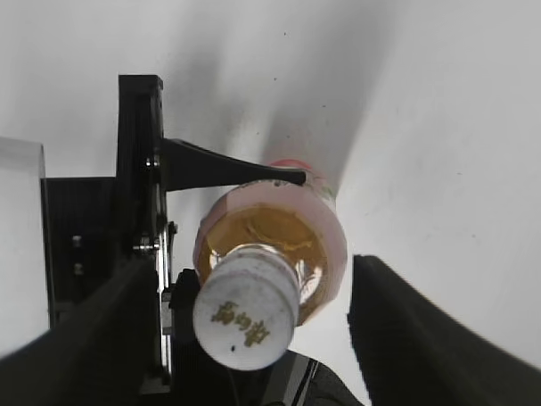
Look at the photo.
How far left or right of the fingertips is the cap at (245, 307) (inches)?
Left by 0.1 inches.

